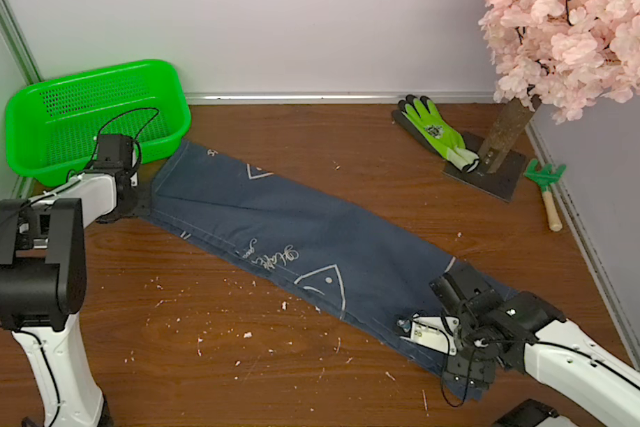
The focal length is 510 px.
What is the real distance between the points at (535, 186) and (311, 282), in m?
0.534
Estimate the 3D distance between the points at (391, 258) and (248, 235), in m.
0.272
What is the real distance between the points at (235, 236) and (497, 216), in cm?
53.3
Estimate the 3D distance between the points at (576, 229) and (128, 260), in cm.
92.0
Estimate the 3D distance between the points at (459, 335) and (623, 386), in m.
0.243
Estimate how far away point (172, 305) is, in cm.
91.2
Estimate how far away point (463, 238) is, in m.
0.993
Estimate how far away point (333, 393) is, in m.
0.816
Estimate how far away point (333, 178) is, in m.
1.090
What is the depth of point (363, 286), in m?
0.911
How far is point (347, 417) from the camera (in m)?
0.792
